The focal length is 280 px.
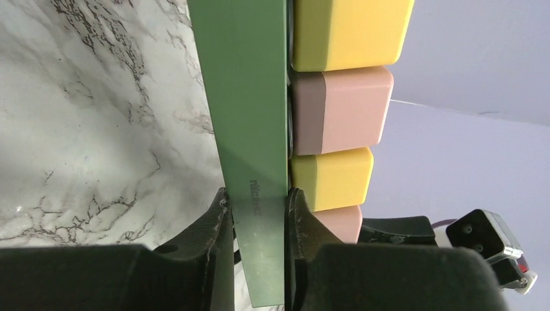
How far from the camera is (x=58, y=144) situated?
12.7 cm

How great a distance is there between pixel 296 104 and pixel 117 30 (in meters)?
0.10

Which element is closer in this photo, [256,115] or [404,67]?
[256,115]

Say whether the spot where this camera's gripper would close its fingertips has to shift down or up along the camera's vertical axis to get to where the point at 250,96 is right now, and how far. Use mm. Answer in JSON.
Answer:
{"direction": "up", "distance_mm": 42}

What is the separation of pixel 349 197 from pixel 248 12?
114mm

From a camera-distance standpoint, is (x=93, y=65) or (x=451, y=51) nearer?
(x=93, y=65)

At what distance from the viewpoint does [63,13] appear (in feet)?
0.38

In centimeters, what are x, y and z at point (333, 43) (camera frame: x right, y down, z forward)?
(2.1, -4.4, 10.7)

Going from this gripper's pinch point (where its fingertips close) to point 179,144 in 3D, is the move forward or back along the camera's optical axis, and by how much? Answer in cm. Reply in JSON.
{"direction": "forward", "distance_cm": 5.6}

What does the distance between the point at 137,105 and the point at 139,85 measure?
0.039ft

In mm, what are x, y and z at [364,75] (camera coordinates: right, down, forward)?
(38, -37, 124)

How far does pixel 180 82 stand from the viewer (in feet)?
0.62

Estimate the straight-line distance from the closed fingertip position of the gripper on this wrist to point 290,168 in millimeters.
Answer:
19

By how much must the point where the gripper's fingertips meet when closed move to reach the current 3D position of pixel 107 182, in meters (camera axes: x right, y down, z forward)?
(-0.088, -0.006, 0.007)

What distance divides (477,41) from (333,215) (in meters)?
0.65

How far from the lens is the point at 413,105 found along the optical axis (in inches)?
36.19

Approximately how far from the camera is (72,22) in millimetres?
121

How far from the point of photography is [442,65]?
27.64 inches

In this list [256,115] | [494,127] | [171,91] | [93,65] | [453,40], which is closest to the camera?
[256,115]

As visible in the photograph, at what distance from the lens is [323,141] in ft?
0.45

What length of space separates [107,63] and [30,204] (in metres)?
0.07

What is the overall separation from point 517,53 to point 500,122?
0.31 meters

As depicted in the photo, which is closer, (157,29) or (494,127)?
(157,29)

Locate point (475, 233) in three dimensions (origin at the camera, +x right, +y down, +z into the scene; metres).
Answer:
(0.175, 0.066, 0.246)

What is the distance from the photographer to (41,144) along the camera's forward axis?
0.396 ft

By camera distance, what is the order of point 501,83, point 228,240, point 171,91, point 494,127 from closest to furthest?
point 228,240
point 171,91
point 501,83
point 494,127

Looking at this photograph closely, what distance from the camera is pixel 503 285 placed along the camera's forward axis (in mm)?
233
